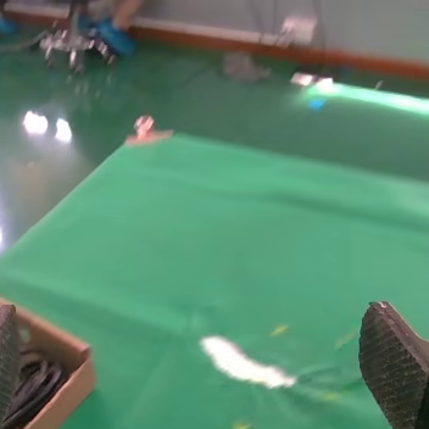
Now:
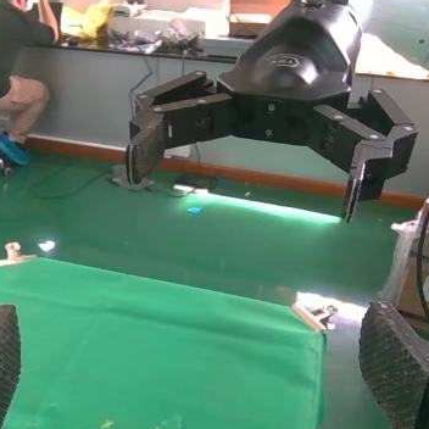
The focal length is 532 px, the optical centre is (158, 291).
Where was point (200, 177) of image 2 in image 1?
[323, 65]
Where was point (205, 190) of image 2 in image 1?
[329, 80]
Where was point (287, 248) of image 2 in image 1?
[424, 148]
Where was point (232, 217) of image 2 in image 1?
[359, 112]
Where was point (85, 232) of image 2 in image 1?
[199, 126]
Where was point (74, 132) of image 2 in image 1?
[181, 15]
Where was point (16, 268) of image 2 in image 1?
[149, 147]
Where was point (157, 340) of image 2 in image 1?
[330, 234]
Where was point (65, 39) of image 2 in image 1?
out of view
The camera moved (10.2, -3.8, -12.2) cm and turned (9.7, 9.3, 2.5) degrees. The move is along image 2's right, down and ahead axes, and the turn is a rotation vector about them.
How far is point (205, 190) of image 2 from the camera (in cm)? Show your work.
Same point in image 1: (329, 80)
Lens distortion: small
With the camera's turn undone = (329, 80) rotated by (-9.7, -9.3, -2.5) degrees = (225, 179)
Parallax in x = 225 - 205 = 20 px
Pixels from centre = 225 - 158 = 67 px
Depth = (focal length * move right - pixels from centre * move ahead) / parallax = (532 * 10.2 - 67 * (-12.2)) / 20 = (5426.4 - (-817.4)) / 20 = 6243.8 / 20 = 312.2 cm
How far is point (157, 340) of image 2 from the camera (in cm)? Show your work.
Same point in image 1: (330, 234)
Lens distortion: small
With the camera's turn undone = (330, 234) rotated by (-9.7, -9.3, -2.5) degrees = (237, 320)
Parallax in x = 237 - 157 = 80 px
Pixels from centre = 237 - 158 = 79 px
Depth = (focal length * move right - pixels from centre * move ahead) / parallax = (532 * 10.2 - 79 * (-12.2)) / 80 = (5426.4 - (-963.8)) / 80 = 6390.2 / 80 = 79.9 cm
